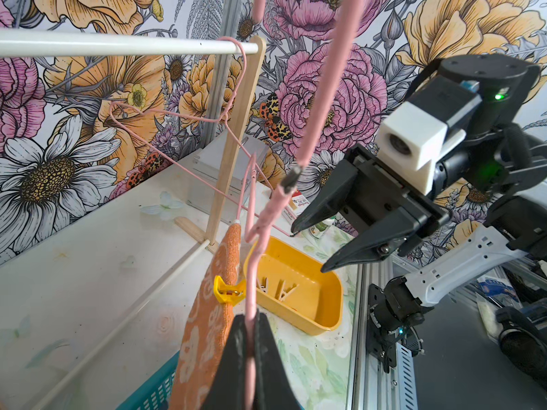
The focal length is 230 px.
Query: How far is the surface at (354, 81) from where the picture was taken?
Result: approx. 68.2 cm
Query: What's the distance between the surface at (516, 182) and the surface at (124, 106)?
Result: approx. 67.8 cm
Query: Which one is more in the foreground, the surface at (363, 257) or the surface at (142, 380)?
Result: the surface at (363, 257)
